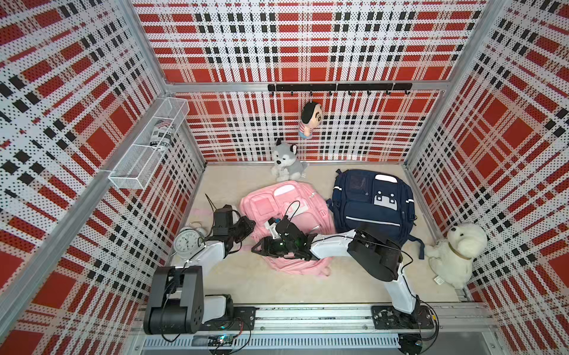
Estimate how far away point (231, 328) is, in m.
0.729
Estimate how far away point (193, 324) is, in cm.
42.4
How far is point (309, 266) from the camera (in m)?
0.815
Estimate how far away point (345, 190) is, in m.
1.050
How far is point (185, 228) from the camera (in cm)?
92.5
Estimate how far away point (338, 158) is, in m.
1.285
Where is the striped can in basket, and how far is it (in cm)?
(162, 135), 74.6 cm
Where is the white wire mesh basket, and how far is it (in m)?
(135, 170), 0.695 m
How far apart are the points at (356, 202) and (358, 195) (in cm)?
4.4
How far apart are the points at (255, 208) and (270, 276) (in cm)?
28.4
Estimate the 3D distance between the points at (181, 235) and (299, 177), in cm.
60.6
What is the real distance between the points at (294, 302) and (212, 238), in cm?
37.6
